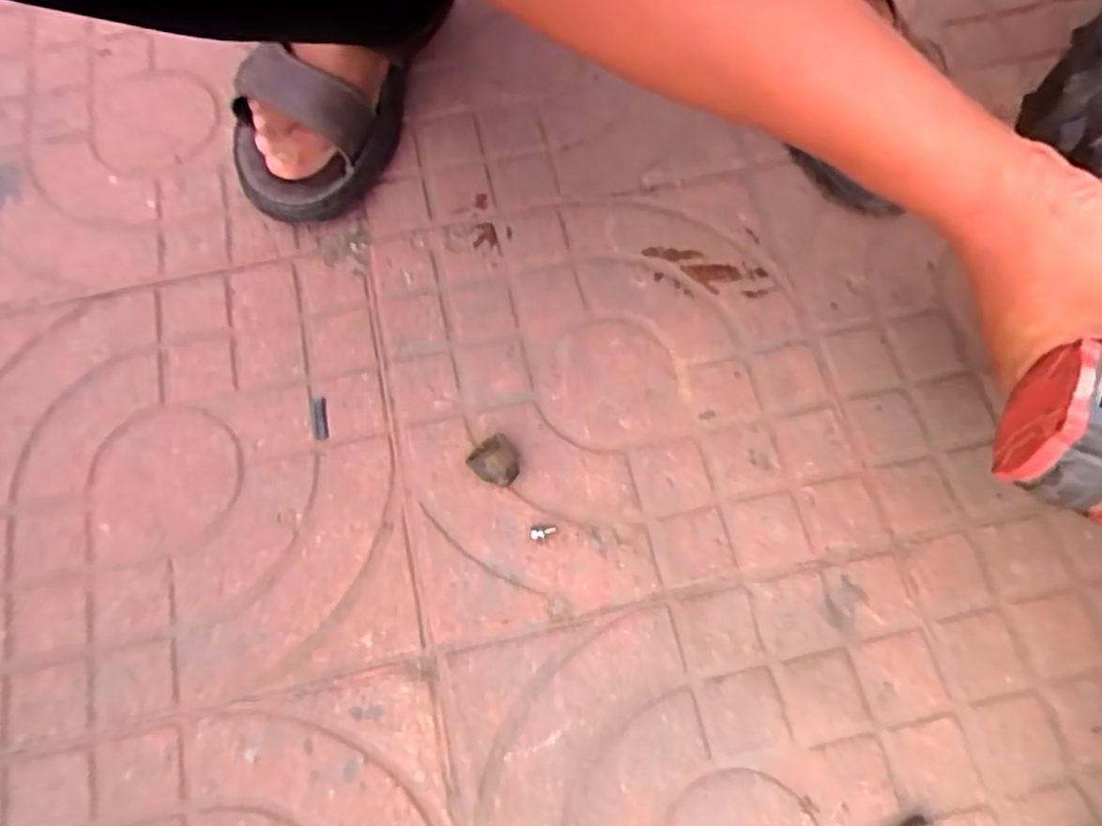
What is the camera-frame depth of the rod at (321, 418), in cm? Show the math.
Opposite edges: (317, 397), (322, 440)
Physical size across the view ≈ 2.9 cm
Apparent size = √((322 − 317)² + (440 − 397)²) = 43 px
Focal length ≈ 740 px
Depth = focal length × physical size / apparent size = 740 × 2.9 / 43 = 49.9 cm
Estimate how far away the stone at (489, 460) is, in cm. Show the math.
Opposite edges: (479, 443), (515, 479)
Physical size across the view ≈ 3.3 cm
Apparent size = √((515 − 479)² + (479 − 443)²) = 51 px
Depth = focal length × physical size / apparent size = 740 × 3.3 / 51 = 47.9 cm
